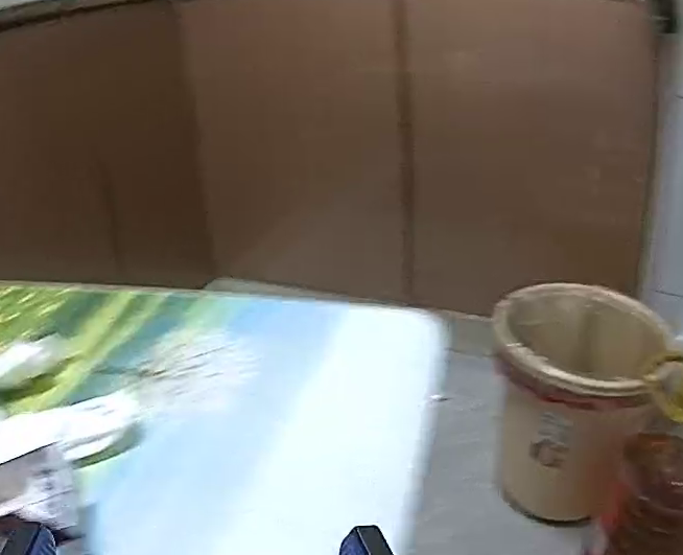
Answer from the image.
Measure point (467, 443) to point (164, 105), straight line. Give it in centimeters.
~83.5 cm
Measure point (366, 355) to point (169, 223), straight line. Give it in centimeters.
~87.4 cm
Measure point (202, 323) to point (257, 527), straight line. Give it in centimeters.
~23.6 cm
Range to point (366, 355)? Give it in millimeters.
Its depth is about 481 mm.
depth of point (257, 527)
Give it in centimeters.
Maybe 33.2 cm.
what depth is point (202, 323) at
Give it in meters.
0.534 m.
